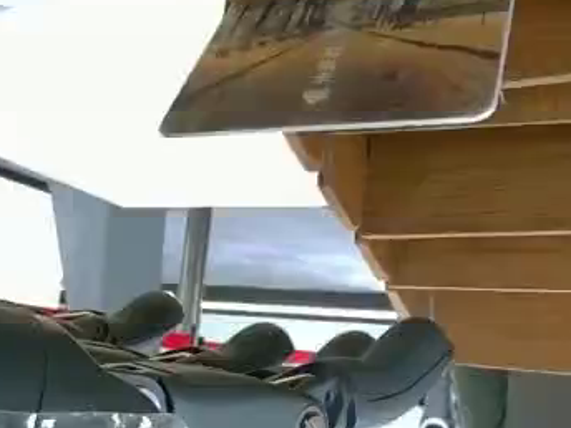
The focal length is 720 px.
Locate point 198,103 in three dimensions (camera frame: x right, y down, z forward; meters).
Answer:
(-0.015, -0.019, 0.121)

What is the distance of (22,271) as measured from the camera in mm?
3718

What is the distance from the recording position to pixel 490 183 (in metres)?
0.19

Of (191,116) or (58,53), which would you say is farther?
(58,53)

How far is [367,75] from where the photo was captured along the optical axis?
0.11 metres

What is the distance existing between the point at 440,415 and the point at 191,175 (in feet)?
5.50

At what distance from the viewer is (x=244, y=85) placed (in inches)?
4.73

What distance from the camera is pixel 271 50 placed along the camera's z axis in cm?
12.5

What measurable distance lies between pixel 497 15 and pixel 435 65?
0.047 feet

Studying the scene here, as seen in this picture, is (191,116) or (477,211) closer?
(191,116)

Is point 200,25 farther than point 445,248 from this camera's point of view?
Yes

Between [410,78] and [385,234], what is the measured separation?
93 mm

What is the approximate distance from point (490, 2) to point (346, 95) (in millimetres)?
29

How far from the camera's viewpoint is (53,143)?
0.56 m

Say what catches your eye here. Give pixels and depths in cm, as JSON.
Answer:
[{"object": "printed card", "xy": [346, 57], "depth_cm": 11.7}]

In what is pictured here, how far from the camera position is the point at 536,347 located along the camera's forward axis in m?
0.22

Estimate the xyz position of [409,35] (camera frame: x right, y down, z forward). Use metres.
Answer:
(0.020, -0.029, 0.116)

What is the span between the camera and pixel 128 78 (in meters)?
0.41
